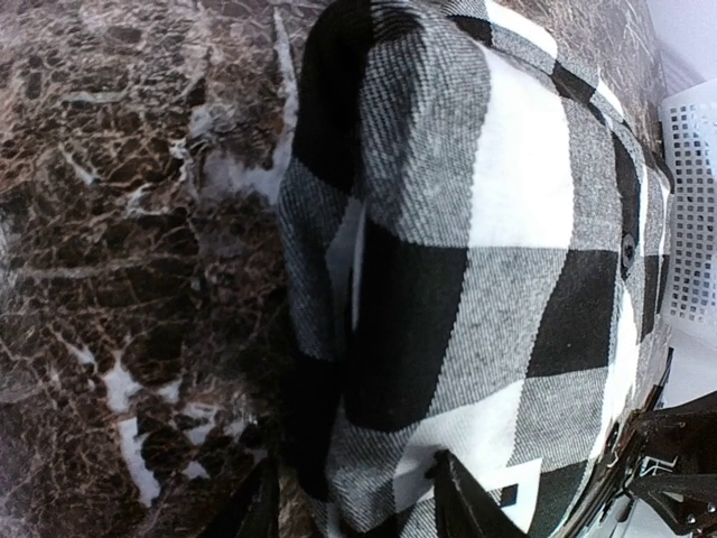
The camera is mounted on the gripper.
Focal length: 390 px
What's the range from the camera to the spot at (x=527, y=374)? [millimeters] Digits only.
89

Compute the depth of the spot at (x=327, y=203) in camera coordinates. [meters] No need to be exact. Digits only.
0.07

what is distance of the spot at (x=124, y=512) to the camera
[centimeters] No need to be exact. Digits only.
7

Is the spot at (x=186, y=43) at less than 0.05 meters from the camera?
No.

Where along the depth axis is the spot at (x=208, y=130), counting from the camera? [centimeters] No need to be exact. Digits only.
8

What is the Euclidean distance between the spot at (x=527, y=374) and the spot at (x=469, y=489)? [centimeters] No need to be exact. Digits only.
3

